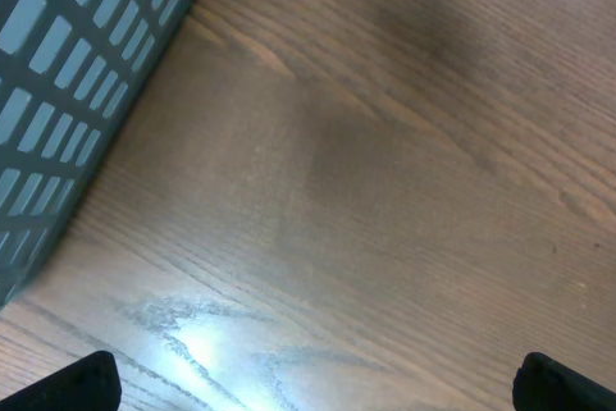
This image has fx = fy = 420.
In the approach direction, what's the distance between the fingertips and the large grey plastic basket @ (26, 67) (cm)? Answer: 11.8 cm forward.
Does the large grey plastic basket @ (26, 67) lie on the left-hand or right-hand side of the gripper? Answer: Looks like left.
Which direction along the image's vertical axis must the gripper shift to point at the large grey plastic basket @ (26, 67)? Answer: Looks like up.
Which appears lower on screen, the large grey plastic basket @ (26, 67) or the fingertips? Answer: The fingertips are lower in the shot.
